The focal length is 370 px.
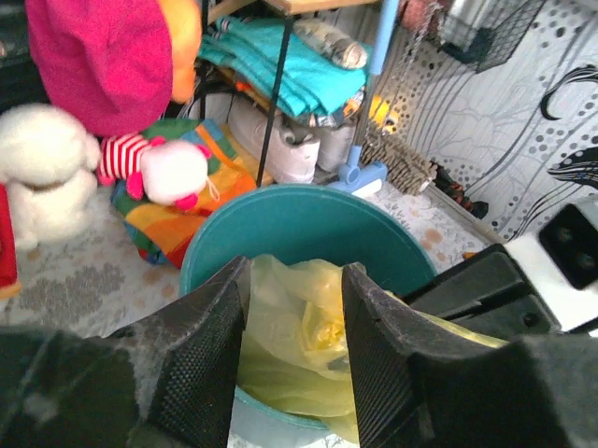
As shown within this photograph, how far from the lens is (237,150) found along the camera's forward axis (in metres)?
0.785

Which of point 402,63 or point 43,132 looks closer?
point 43,132

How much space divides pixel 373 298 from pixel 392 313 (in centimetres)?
1.0

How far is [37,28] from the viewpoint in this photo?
42.9 centimetres

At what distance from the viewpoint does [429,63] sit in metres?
0.866

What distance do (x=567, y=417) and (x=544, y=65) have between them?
0.868 meters

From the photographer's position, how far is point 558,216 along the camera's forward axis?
0.735 ft

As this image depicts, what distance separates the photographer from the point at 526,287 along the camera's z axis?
21.8 cm

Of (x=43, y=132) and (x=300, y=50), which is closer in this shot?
(x=43, y=132)

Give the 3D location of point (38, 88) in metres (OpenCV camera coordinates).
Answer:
(-0.367, -0.200, 0.507)

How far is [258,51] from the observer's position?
591 millimetres

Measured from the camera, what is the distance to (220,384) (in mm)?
95

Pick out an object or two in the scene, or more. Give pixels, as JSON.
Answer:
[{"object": "bag", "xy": [308, 346]}]

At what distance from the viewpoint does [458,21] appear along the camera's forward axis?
24.56 inches

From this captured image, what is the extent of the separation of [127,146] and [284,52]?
30.3 cm

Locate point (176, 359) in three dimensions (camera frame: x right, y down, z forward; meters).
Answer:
(-0.021, 0.022, 0.062)

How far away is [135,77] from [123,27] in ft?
0.235
